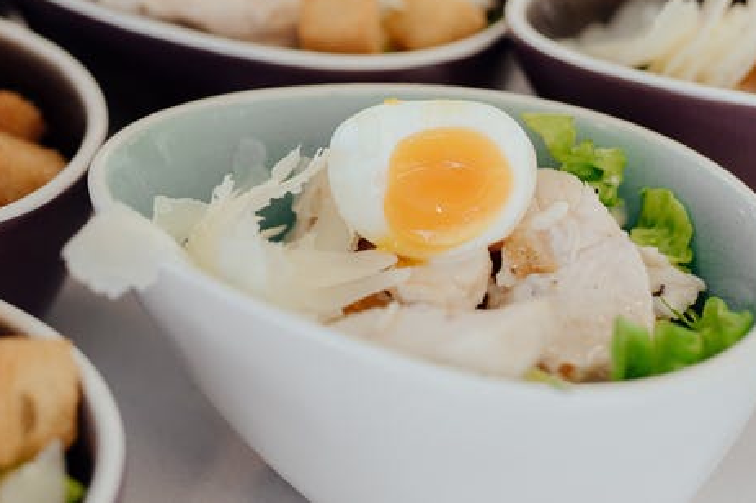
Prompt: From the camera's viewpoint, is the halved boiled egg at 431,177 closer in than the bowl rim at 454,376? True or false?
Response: false

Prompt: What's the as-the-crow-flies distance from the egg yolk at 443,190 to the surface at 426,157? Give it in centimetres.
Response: 0.7 cm

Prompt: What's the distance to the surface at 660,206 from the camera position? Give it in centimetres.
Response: 40.1 cm

